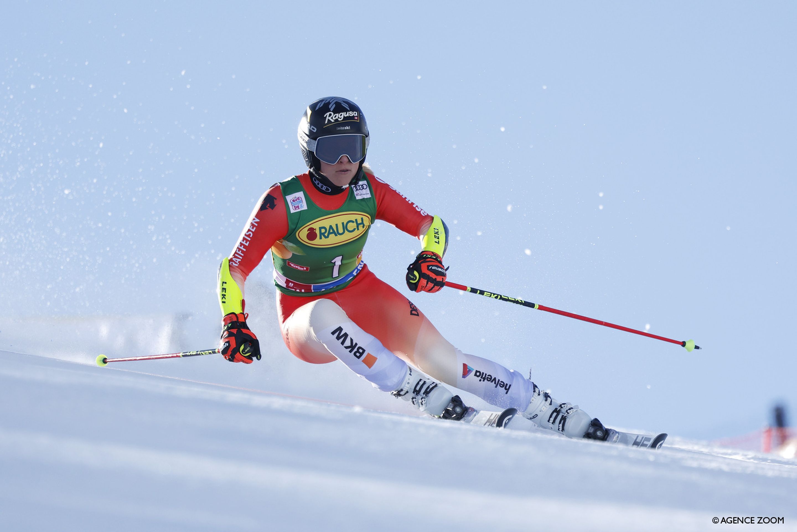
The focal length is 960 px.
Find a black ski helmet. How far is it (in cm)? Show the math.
Pixel: (333, 126)
Endpoints: (299, 141), (366, 123)
Span in the image = √((366 - 299)² + (141 - 123)²) = 69 px
Actual span ≈ 23.7 cm
Depth = focal length × actual span / span in the image = 960 × 23.7 / 69 = 329.7 cm
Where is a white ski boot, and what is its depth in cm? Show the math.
Pixel: (557, 415)
Endpoints: (528, 403), (602, 435)
Span in the image = √((602 - 528)² + (435 - 403)²) = 81 px
Actual span ≈ 27.4 cm
Depth = focal length × actual span / span in the image = 960 × 27.4 / 81 = 324.7 cm
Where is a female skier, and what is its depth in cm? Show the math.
Pixel: (352, 292)
Endpoints: (273, 187), (601, 439)
Span in the image = √((601 - 273)² + (439 - 187)²) = 414 px
Actual span ≈ 142.4 cm
Depth = focal length × actual span / span in the image = 960 × 142.4 / 414 = 330.2 cm
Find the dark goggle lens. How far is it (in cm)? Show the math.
Pixel: (340, 147)
Endpoints: (315, 149), (365, 147)
Span in the image = √((365 - 315)² + (149 - 147)²) = 50 px
Actual span ≈ 16.8 cm
Depth = focal length × actual span / span in the image = 960 × 16.8 / 50 = 322.6 cm
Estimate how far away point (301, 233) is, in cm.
328.6
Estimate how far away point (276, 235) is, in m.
3.25
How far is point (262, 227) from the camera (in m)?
3.22
